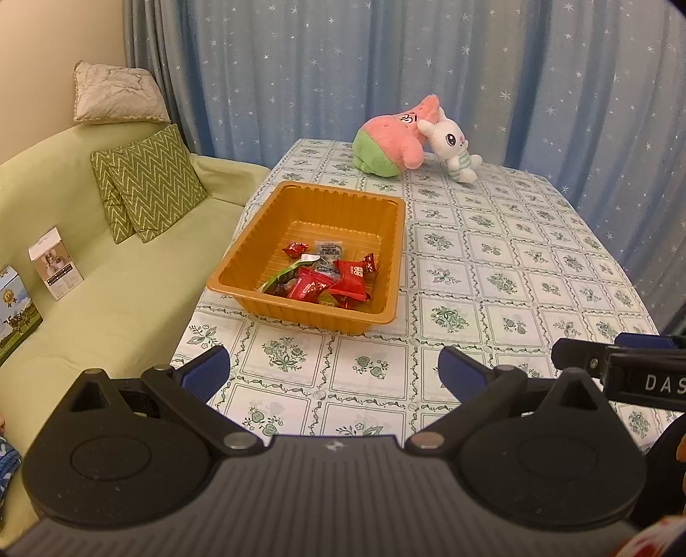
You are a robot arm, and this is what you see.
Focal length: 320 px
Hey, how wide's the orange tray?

about 21.9 cm

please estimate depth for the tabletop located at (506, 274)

about 48.5 cm

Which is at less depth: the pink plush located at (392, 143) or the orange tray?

the orange tray

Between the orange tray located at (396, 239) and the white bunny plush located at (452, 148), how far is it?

about 38.3 cm

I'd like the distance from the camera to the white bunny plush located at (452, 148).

about 66.6 cm

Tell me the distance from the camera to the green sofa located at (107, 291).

about 85.4 cm

